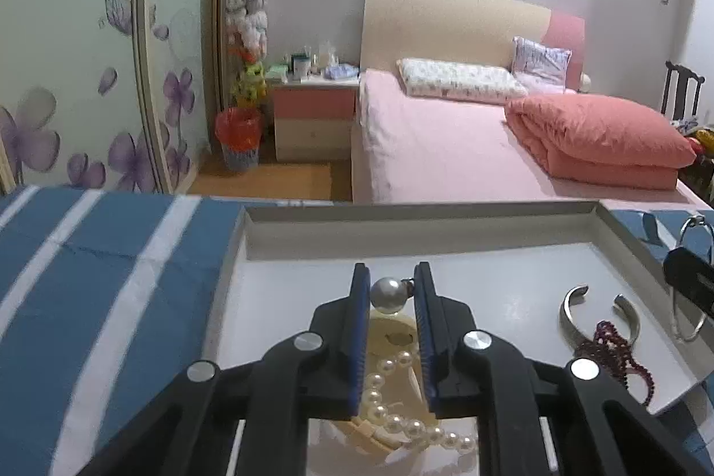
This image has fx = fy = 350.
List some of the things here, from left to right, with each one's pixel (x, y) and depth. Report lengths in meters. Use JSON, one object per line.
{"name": "red trash bin", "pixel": [238, 131], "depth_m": 1.662}
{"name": "pink white nightstand", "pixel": [313, 116], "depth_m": 1.785}
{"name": "pink bed", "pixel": [406, 149], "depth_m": 1.156}
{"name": "white pearl bracelet", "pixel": [416, 431], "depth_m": 0.124}
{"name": "white patterned pillow", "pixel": [453, 81], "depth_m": 1.662}
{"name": "white patterned pillow", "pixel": [531, 58], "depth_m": 1.904}
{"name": "red folded quilt", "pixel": [593, 139], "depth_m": 0.999}

